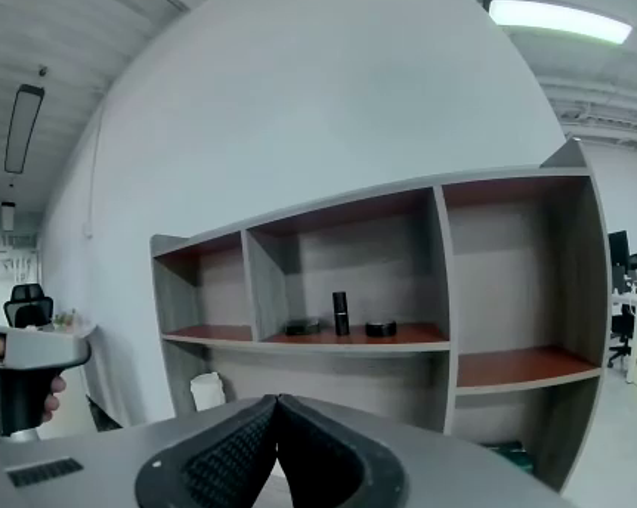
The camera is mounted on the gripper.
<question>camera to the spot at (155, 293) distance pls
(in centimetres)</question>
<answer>roughly 46.5 cm</answer>
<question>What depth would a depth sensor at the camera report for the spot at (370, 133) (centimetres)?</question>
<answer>roughly 45.9 cm</answer>
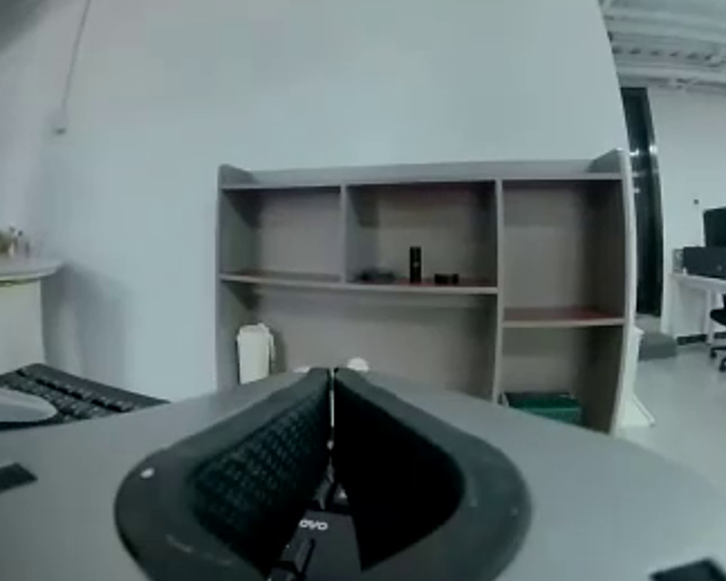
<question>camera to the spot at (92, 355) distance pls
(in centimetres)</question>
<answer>roughly 111.5 cm</answer>
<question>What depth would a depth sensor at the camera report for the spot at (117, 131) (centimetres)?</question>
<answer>roughly 95.6 cm</answer>
